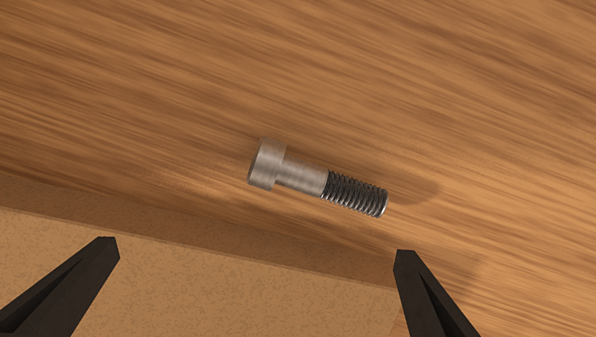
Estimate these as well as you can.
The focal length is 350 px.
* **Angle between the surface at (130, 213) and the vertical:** 0 deg
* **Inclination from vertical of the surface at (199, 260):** 90 deg
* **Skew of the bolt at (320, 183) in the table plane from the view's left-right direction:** 20 deg
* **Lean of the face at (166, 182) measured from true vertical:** 90 deg
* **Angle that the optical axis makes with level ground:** 72 deg
